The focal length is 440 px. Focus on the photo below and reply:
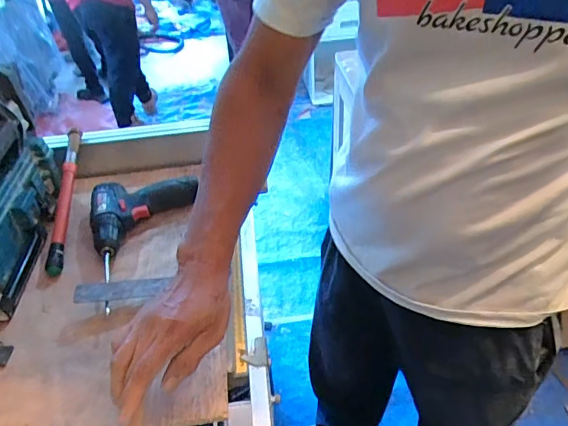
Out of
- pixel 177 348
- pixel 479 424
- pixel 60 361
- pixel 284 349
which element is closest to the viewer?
pixel 177 348

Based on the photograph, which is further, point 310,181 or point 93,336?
point 310,181

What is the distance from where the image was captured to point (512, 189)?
452 mm

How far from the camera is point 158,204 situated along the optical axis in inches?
30.60

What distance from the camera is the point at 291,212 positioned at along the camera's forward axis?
2.050 metres

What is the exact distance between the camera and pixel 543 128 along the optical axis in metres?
0.403

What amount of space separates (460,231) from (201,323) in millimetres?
299

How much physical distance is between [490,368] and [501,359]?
0.024 meters

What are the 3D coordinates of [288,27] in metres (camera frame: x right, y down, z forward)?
(0.005, -0.210, 0.495)

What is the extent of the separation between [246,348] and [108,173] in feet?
1.712

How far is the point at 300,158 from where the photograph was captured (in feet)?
7.890

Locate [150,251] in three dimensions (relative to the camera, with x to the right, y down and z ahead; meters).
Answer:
(-0.213, 0.062, 0.699)

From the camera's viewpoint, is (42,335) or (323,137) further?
(323,137)

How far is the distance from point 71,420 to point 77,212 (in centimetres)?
42.1

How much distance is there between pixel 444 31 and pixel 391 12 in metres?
0.056

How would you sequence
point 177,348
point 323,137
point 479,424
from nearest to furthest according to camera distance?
point 177,348
point 479,424
point 323,137

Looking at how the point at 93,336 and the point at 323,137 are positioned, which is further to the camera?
the point at 323,137

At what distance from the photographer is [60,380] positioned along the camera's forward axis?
549mm

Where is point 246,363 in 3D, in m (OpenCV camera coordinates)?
(-0.049, 0.195, 0.567)

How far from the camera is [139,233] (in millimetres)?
739

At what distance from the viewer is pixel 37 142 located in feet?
2.556

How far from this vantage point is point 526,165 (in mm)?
431

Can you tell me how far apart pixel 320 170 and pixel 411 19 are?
191.4 centimetres
